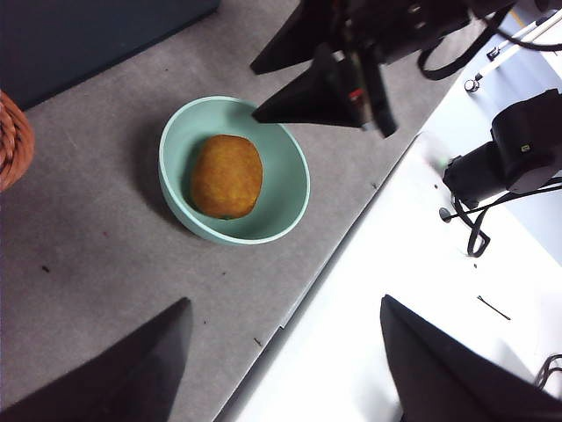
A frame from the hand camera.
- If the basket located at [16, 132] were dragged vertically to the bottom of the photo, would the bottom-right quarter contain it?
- no
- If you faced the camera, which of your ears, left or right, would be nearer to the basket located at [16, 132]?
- right
